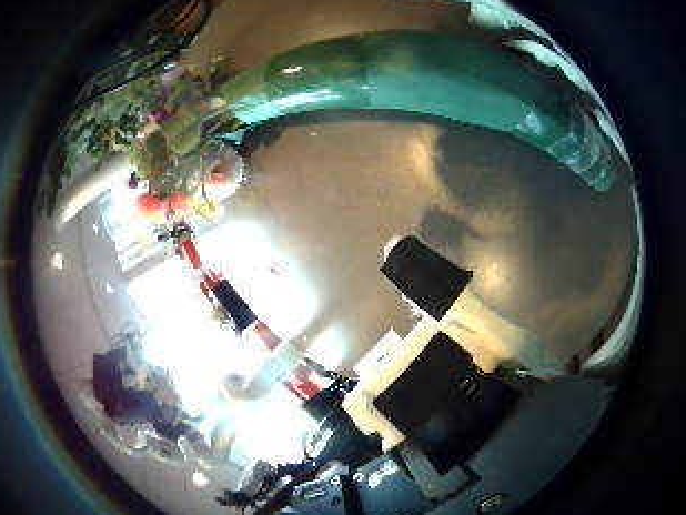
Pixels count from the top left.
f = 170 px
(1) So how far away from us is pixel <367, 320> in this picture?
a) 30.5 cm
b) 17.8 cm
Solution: b) 17.8 cm
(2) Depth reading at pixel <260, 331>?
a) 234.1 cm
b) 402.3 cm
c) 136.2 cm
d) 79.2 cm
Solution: c) 136.2 cm
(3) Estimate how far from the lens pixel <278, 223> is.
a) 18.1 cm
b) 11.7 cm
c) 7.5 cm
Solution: a) 18.1 cm
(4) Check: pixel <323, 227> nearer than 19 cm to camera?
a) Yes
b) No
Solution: a) Yes
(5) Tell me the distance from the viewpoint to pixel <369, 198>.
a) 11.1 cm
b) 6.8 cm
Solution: a) 11.1 cm
